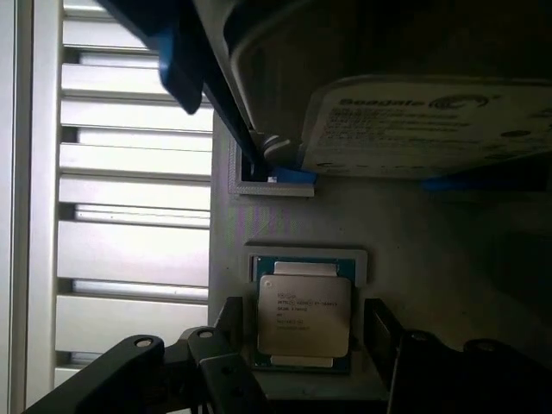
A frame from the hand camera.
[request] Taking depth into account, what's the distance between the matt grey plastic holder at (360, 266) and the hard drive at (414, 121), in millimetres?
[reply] Somewhere around 104 mm.
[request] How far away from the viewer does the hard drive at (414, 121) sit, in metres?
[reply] 0.062 m.
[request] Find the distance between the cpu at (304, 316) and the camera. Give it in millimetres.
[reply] It's roughly 154 mm from the lens.
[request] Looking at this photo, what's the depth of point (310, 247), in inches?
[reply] The depth is 6.5 in.
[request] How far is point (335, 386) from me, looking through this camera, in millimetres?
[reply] The camera is 167 mm from point (335, 386).
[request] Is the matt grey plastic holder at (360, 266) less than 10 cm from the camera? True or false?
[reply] false
